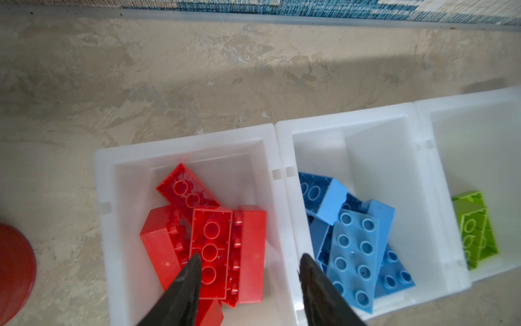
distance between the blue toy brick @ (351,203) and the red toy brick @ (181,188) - 16.0 centimeters
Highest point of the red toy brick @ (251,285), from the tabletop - 6.1 centimeters
